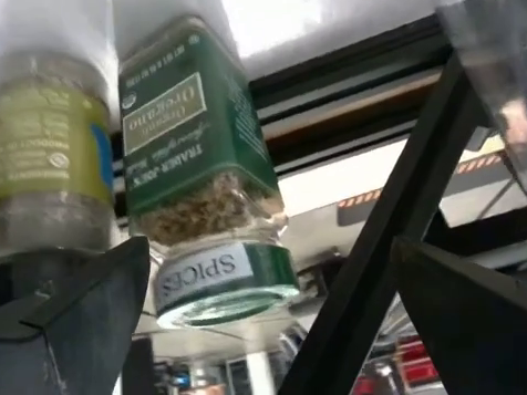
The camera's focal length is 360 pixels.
Input: I'm curious how wide the green lid at (218, 286) is. No need to be exact.
Output: 43mm
Input: How far from the camera would you say the green-lidded spice jar at (204, 196) is? No need to be exact.
Output: 109mm
Input: Width of the green-lidded spice jar at (204, 196) greater than 120mm? Yes or no?
Output: no
Input: What's the range from the camera to the green lid at (218, 286)? No need to be exact.
Output: 101mm
